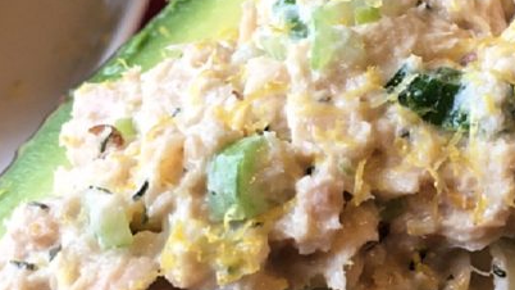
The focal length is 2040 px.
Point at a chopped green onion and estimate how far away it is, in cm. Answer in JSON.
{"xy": [246, 179], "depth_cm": 20.2}
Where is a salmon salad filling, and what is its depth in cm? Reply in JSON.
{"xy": [337, 163], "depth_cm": 20.2}
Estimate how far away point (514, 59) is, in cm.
20.6
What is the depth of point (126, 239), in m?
0.202
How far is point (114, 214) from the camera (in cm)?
20.2
